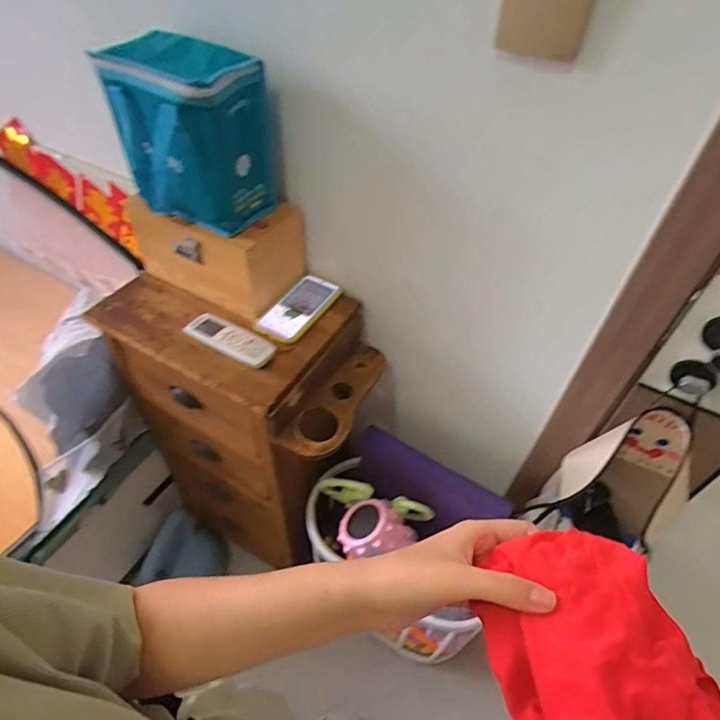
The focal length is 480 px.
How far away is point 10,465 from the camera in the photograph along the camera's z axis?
3.597 ft

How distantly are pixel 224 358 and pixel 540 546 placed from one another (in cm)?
60.1

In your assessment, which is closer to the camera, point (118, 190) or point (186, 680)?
point (186, 680)

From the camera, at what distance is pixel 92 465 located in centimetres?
100.4

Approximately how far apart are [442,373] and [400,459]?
19.4cm

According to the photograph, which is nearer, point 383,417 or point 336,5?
point 336,5

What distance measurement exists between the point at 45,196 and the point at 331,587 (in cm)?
84.3

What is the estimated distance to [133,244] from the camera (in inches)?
48.12

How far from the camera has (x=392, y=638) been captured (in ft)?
3.879

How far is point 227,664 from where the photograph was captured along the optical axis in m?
0.332

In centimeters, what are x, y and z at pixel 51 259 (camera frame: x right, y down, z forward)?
(-87.2, -28.6, 135.4)

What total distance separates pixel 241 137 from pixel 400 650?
1.197m

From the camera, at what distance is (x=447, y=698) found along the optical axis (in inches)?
46.14

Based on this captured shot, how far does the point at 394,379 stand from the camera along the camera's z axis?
102.2 centimetres

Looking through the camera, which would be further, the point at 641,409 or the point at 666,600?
the point at 666,600

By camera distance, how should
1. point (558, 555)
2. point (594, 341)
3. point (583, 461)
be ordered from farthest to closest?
point (583, 461) → point (594, 341) → point (558, 555)

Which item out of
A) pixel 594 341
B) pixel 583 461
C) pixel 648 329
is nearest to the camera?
pixel 648 329

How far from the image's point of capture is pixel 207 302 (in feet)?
2.860

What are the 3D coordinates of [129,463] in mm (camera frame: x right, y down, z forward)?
(-525, 234, 1089)

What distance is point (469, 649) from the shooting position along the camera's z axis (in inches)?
46.84

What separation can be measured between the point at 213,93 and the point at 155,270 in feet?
1.242

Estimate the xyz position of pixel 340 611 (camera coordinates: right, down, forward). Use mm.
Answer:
(-13, 160, 304)

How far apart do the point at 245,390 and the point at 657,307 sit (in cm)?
58.1
